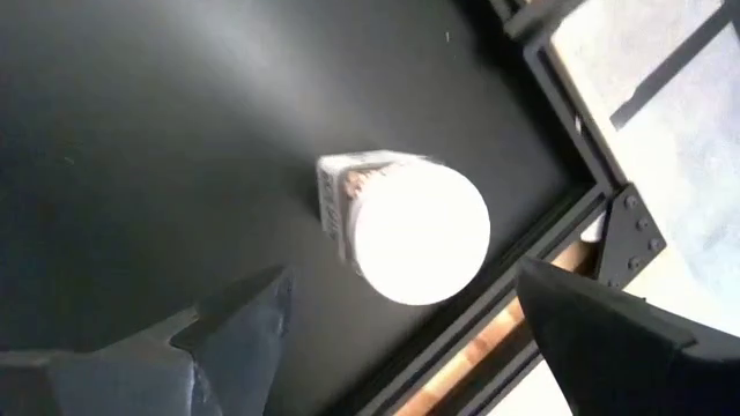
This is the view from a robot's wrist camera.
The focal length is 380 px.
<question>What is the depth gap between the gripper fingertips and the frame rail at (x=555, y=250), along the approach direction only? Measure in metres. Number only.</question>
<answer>0.125</answer>
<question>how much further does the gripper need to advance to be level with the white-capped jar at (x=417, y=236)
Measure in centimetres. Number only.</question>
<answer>1.2</answer>
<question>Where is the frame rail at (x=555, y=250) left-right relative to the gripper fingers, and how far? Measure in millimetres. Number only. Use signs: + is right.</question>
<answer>+104</answer>
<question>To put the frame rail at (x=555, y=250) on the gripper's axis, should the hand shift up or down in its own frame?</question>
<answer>down</answer>
